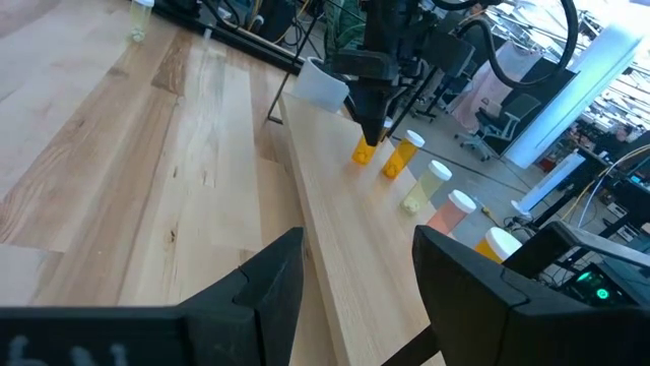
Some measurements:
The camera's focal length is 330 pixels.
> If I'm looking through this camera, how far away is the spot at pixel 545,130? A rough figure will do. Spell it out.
Three hundred ninety-six centimetres
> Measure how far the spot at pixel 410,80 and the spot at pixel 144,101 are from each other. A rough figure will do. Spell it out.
Thirty centimetres
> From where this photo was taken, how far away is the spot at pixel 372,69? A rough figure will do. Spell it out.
Twenty-eight centimetres
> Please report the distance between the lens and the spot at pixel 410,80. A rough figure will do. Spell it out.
Thirty-seven centimetres
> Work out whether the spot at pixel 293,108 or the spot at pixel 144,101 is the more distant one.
The spot at pixel 293,108
